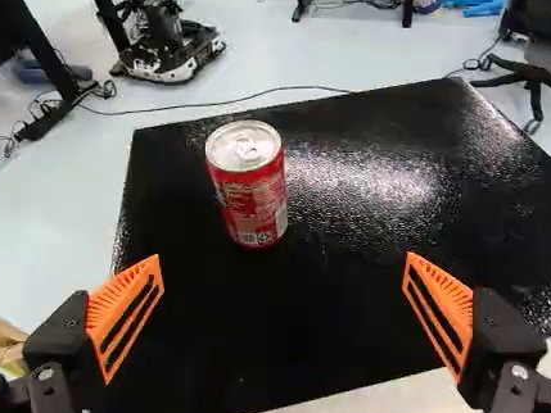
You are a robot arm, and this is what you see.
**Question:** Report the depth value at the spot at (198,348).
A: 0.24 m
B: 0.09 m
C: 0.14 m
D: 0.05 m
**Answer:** A

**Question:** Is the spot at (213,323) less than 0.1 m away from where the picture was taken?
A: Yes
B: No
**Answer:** B

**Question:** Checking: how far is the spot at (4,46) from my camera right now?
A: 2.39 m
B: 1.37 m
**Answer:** A

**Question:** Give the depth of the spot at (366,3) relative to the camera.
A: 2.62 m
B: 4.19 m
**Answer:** A

